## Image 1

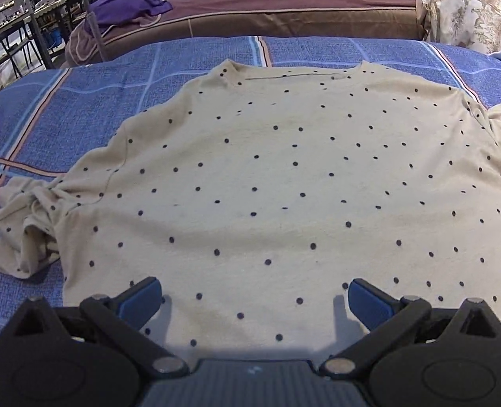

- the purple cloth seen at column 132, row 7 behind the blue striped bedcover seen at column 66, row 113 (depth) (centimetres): 34.3
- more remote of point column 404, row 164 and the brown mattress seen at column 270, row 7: brown mattress seen at column 270, row 7
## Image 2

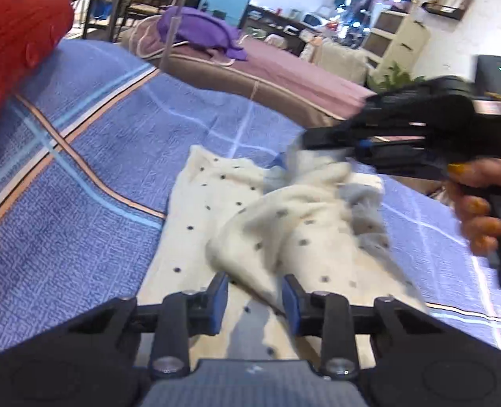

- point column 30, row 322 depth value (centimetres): 11.6
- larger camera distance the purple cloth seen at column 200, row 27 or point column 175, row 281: purple cloth seen at column 200, row 27
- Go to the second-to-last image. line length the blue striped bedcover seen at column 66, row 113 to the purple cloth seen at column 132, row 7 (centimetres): 57.4
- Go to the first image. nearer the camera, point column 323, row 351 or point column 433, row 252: point column 323, row 351
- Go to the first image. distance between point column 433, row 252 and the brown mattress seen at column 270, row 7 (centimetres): 79.2
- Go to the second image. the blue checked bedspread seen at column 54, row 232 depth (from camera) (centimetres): 15.5
